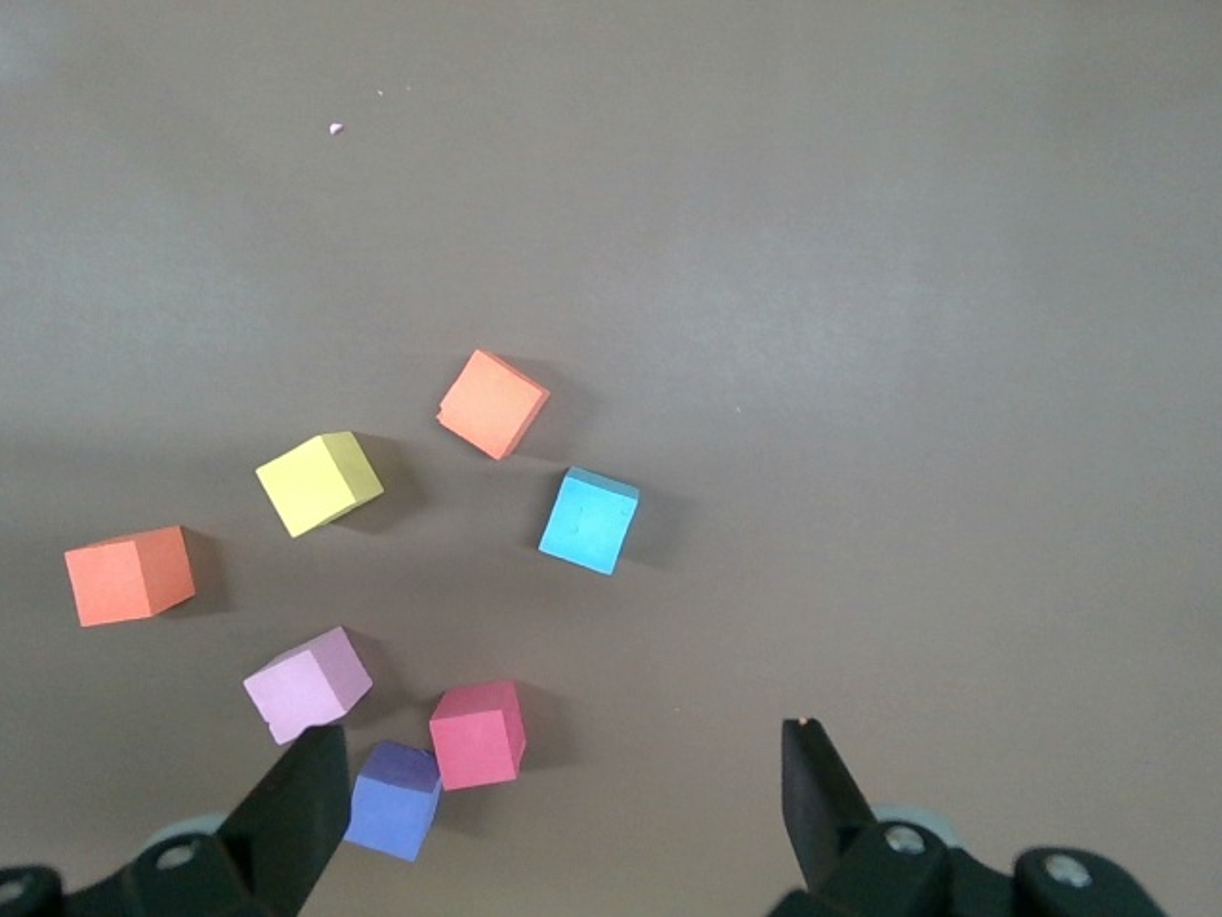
Operator: Suppose someone rolled the light blue block seen at (592,514) directly at the pink block seen at (312,682). Would it head toward the left or right of the photo?
Robot: left
Operator: Ranking the objects by how close they appear to the image's bottom edge, closest first, does the orange block seen at (493,402) rank above the pink block seen at (312,682)?
Robot: no
Operator: A crop window is centered on the pink block seen at (312,682). To re-center it on the light blue block seen at (592,514), which way should it slide, left or right?
Robot: right
